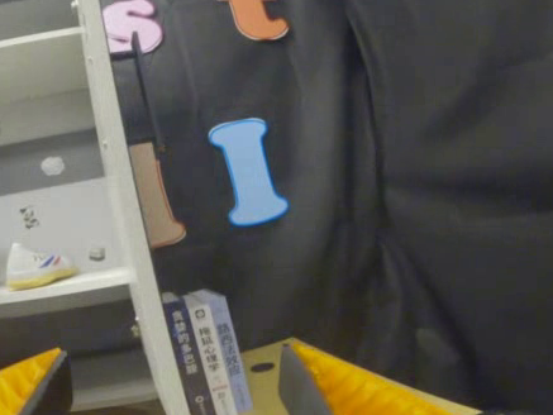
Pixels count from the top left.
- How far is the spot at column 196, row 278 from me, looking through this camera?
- 41.8 in.
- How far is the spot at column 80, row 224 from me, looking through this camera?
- 31.7 in.
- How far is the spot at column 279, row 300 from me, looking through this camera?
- 44.2 in.
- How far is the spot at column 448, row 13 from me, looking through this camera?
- 35.3 in.
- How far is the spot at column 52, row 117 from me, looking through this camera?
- 31.8 in.
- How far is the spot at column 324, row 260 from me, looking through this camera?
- 45.9 in.
